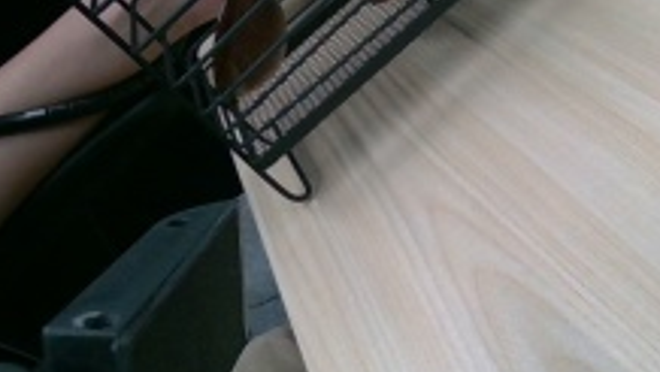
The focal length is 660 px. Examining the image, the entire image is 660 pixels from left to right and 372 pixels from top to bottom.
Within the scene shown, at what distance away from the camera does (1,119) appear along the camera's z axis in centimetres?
39.5

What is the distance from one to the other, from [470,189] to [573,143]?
1.57 inches

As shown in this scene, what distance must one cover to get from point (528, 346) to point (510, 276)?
0.03 m

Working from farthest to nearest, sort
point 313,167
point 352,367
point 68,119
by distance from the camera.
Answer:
1. point 68,119
2. point 313,167
3. point 352,367

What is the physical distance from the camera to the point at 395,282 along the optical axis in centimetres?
22.8

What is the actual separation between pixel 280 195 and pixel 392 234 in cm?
8.5

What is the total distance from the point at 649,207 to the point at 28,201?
1.188 feet

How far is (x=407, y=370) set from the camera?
20.1 centimetres

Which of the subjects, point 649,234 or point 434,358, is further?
point 434,358

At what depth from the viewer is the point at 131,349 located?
68mm

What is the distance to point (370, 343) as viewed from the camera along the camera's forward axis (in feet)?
0.72

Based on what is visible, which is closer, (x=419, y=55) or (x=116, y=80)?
(x=419, y=55)

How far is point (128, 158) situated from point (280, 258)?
18.8cm

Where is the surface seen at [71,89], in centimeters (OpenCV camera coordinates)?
(-14.8, -5.6, 40.3)

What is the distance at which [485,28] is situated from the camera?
0.29 metres

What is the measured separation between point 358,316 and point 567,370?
3.28 inches

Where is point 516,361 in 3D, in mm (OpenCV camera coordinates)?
(52, 49, 177)

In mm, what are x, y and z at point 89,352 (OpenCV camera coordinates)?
(-23, 16, 67)

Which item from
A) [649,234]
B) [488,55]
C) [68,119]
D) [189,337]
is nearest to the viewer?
[189,337]

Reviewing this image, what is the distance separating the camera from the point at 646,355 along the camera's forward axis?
0.500 ft

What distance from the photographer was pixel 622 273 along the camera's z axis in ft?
0.56

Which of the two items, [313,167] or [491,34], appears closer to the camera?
[491,34]

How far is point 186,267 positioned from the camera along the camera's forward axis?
0.270ft
